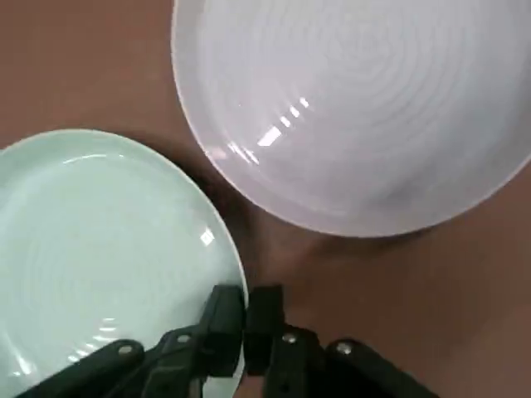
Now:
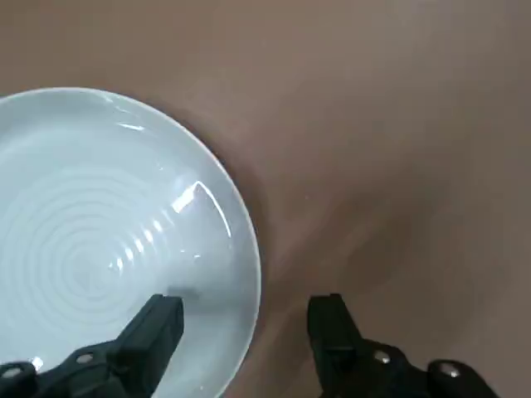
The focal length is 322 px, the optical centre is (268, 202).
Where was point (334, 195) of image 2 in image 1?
out of view
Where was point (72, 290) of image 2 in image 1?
[338, 73]
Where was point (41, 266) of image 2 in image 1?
[307, 47]
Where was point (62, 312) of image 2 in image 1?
[325, 96]
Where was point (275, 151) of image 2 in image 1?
out of view
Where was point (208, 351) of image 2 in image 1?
[487, 137]
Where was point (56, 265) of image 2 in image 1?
[322, 46]
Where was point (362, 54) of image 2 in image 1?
out of view
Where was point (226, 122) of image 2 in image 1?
out of view
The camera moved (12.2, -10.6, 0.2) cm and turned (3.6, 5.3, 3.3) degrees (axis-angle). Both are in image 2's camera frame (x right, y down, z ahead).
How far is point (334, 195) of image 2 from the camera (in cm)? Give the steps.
Match in image 1: out of view, so can't triangulate
Estimated depth: about 16.9 cm
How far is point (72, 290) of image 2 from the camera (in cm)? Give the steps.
Match in image 1: (338, 73)
Lens distortion: small
Without the rotation = (338, 73) rotated by (-3.6, -5.3, -3.3) degrees = (299, 95)
Parallax in x = 299 - 72 = 227 px
Pixels from centre = 299 - 268 = 31 px
Depth = (focal length * move right - pixels from centre * move ahead) / parallax = (322 * 12.2 - 31 * 0.2) / 227 = (3928.4 - 6.2) / 227 = 3922.2 / 227 = 17.3 cm
